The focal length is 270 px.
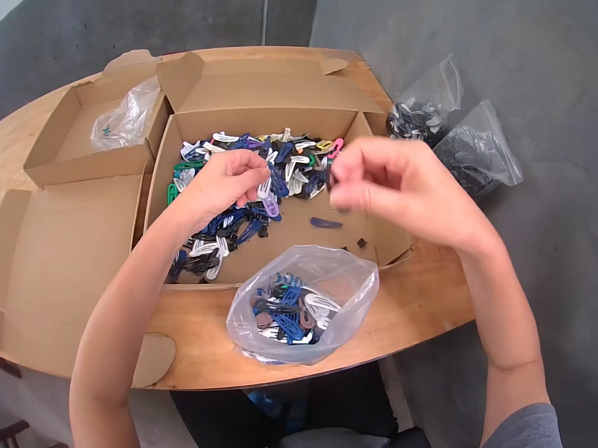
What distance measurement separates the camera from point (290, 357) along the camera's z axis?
0.19 metres

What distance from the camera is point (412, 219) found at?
16.5cm

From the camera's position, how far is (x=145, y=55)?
1.477ft

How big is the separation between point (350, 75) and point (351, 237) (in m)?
0.48

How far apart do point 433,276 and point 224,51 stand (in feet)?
2.53

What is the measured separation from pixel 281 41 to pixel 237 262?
121.5 centimetres

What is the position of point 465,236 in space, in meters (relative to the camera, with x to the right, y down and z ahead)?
(0.116, 0.009, 0.158)

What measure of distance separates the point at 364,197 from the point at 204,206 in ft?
0.51

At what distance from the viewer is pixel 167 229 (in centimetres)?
23.4

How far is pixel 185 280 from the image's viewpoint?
0.33 meters

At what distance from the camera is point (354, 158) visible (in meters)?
0.19

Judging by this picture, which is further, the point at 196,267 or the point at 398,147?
the point at 196,267

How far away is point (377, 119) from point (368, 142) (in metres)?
0.43

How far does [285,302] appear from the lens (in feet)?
0.87

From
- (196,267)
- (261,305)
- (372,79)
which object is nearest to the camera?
(261,305)

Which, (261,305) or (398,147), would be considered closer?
(398,147)

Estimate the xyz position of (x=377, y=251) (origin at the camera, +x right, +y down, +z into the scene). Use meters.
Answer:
(0.117, 0.041, 0.385)

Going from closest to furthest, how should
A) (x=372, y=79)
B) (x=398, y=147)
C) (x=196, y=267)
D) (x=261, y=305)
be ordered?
(x=398, y=147) → (x=261, y=305) → (x=196, y=267) → (x=372, y=79)

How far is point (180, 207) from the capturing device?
0.24 meters

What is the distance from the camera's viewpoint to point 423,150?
0.517ft

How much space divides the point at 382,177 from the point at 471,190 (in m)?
0.22

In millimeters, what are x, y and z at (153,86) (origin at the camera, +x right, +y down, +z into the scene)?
(-273, -247, 386)
